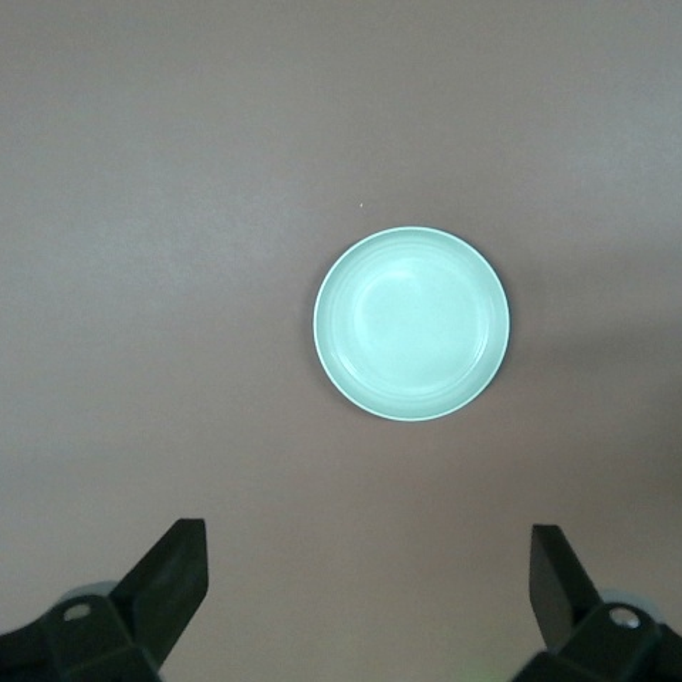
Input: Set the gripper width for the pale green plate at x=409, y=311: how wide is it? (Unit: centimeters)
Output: Around 18.7 cm
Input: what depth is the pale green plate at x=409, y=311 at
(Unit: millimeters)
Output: Around 541 mm
